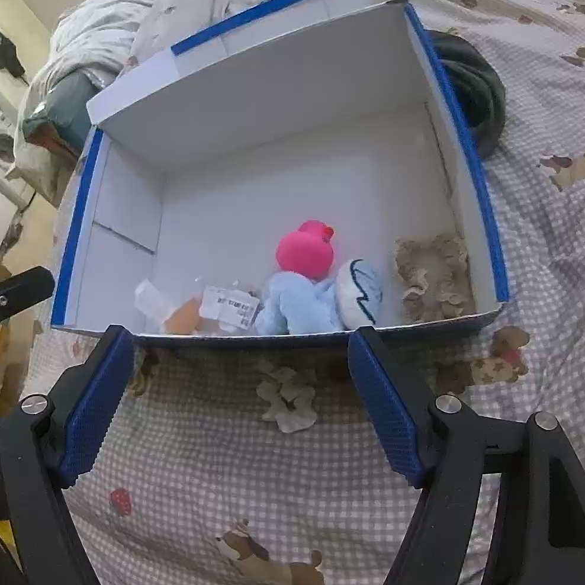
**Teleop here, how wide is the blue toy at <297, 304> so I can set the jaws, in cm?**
5.2 cm

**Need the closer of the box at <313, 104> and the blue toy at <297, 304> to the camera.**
the blue toy

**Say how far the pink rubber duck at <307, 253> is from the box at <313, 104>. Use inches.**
5.9 in

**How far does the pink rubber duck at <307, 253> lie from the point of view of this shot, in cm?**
28.1 cm

